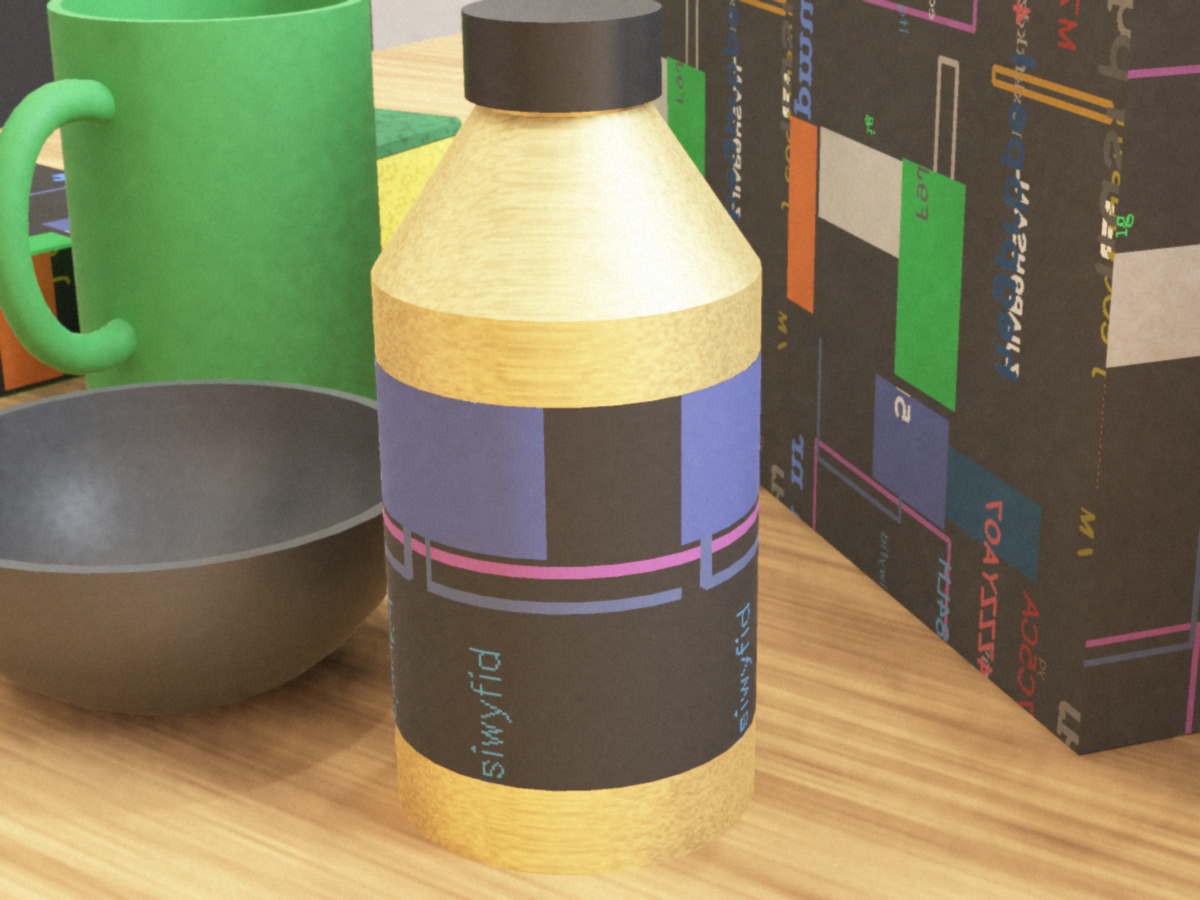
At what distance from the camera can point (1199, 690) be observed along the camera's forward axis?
0.365 metres

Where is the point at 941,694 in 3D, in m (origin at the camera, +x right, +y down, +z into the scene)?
(0.063, 0.045, 0.385)

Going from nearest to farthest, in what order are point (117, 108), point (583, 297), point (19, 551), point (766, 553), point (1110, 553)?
point (583, 297) → point (1110, 553) → point (19, 551) → point (766, 553) → point (117, 108)

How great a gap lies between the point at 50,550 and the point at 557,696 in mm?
146

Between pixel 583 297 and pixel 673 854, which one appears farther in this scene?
pixel 673 854

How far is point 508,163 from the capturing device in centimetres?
30.4

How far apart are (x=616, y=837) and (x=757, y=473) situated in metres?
0.061

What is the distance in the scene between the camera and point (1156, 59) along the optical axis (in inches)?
12.66

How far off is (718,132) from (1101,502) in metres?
0.169

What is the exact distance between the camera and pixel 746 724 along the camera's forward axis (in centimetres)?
34.0

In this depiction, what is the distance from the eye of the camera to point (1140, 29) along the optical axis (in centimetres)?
31.9

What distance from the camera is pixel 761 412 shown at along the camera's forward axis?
479 millimetres

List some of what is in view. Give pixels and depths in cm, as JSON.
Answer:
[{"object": "bowl", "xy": [184, 505], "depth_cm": 43.3}]

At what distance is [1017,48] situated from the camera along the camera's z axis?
1.151 feet

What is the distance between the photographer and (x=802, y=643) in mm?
406

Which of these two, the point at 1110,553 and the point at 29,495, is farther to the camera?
the point at 29,495

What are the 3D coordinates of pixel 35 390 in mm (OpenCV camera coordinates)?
(-152, -16, 560)

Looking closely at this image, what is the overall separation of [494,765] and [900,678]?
99 mm
